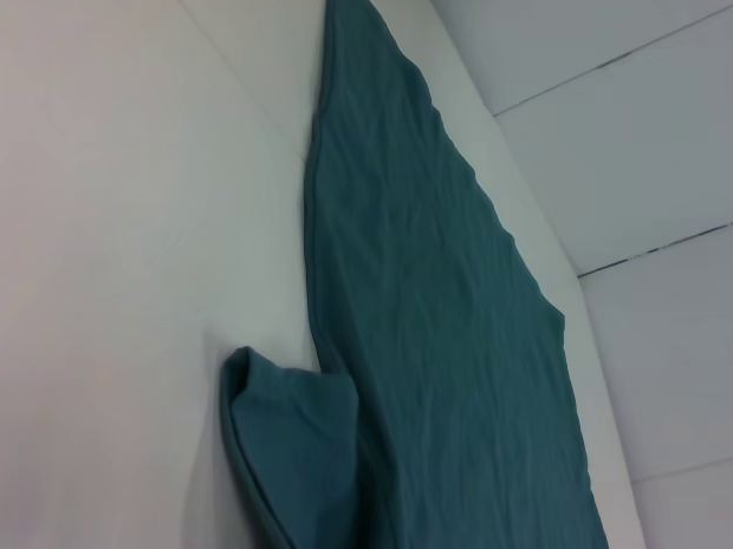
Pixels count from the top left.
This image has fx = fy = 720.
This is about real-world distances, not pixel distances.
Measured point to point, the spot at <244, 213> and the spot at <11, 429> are 15.6 cm apart.
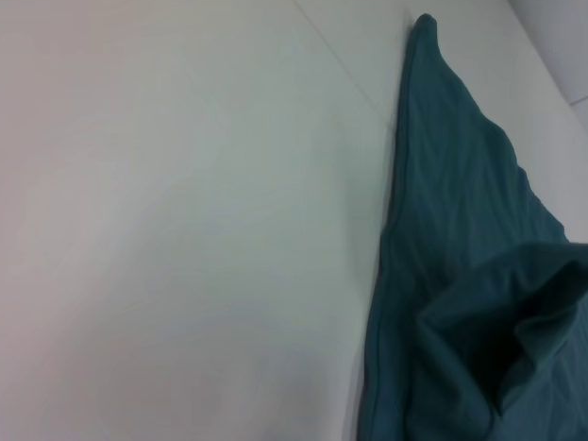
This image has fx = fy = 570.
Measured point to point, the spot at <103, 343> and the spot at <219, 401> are 4.2 cm apart.
